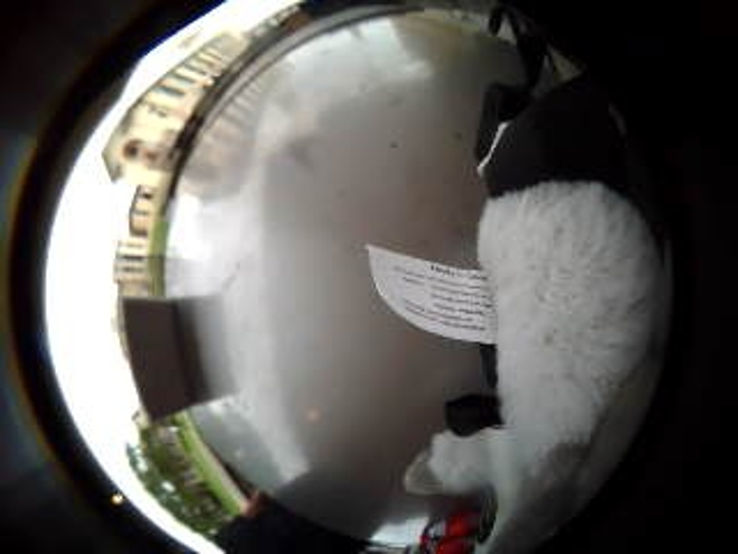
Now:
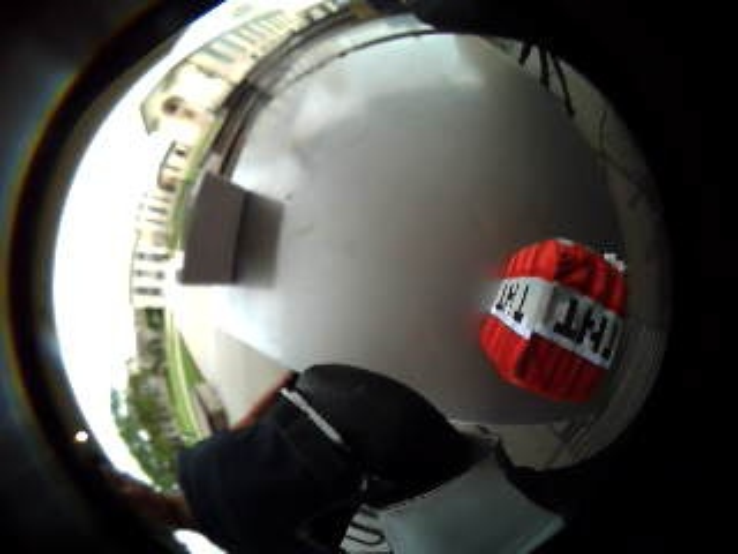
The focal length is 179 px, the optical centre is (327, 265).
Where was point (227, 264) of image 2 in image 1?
[178, 384]
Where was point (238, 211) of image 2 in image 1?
[170, 328]
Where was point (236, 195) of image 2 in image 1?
[162, 309]
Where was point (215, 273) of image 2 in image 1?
[170, 397]
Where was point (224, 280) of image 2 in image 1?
[182, 400]
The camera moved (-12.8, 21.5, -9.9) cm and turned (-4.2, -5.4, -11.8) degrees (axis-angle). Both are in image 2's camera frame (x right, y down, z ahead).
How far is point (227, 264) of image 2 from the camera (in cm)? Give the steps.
Same point in image 1: (178, 384)
Lens distortion: too large to triangulate
Depth by eye ≈ 48.2 cm
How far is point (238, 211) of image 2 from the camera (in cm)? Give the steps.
Same point in image 1: (170, 328)
Lens distortion: too large to triangulate
Depth by eye ≈ 51.2 cm
